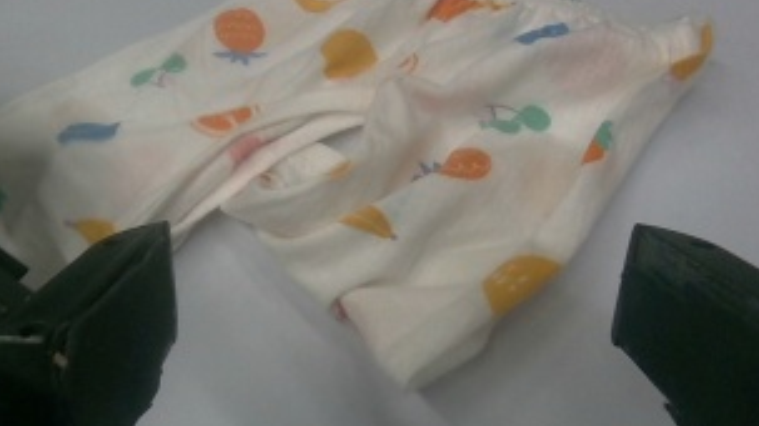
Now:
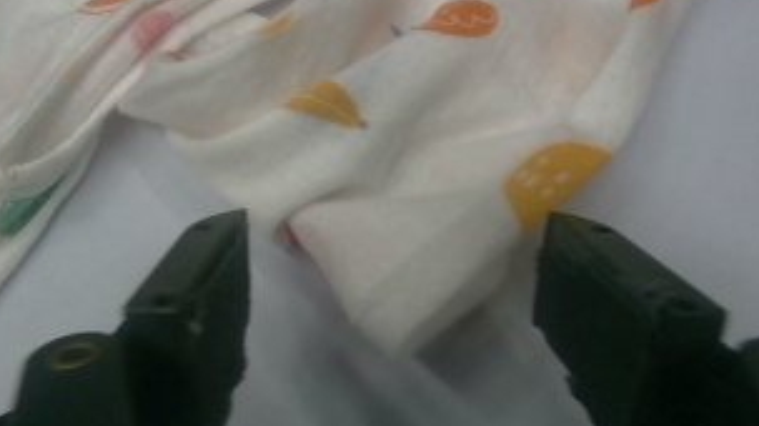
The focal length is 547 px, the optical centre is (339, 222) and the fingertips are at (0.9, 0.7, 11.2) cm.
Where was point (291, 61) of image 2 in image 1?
[347, 192]
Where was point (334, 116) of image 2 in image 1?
[374, 230]
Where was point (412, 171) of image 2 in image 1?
[426, 269]
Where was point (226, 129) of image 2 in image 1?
[301, 233]
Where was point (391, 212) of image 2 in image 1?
[408, 296]
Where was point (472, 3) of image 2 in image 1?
[473, 154]
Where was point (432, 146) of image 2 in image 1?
[441, 252]
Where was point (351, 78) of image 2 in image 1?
[387, 205]
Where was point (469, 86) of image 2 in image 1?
[469, 212]
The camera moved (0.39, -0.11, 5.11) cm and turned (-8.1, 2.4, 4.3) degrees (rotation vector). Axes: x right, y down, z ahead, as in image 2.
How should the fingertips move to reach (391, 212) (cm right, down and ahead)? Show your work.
Match in image 1: (408, 296)
Lens distortion: small
With the camera's turn undone = (408, 296) rotated by (8.1, -2.4, -4.3) degrees = (387, 214)
Parallax in x = 387 - 391 = -4 px, too small to triangulate
Depth ≈ 9.6 cm
Right of the camera = (x - centre x) * depth / focal length = (391 - 339) * 9.6 / 547 = 0.9 cm
Down from the camera = (y - centre y) * depth / focal length = (212 - 222) * 9.6 / 547 = -0.2 cm
From the fingertips = (right, down, depth) - fingertips = (0.9, -0.2, 9.6) - (0.9, 0.7, 11.2) = (0.0, -0.9, -1.6) cm
Between the fingers? maybe
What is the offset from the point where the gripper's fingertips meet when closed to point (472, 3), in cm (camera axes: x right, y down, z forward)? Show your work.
Match in image 1: (473, 154)
Lens distortion: small
With the camera's turn undone = (473, 154) rotated by (8.1, -2.4, -4.3) degrees = (444, 65)
Parallax in y = 65 - 3 = 62 px
Pixels from centre = 65 - 222 = -157 px
Depth = (focal length * move down - pixels from centre * move ahead) / parallax = (547 * (-0.11) - (-157) * 5.11) / 62 = (-60.17 - (-802.27)) / 62 = 742.1 / 62 = 12.0 cm
Right of the camera = (x - centre x) * depth / focal length = (472 - 339) * 12.0 / 547 = 2.9 cm
Down from the camera = (y - centre y) * depth / focal length = (3 - 222) * 12.0 / 547 = -4.8 cm
From the fingertips = (right, down, depth) - fingertips = (2.9, -4.8, 12.0) - (0.9, 0.7, 11.2) = (2.0, -5.5, 0.8) cm
Between the fingers? no
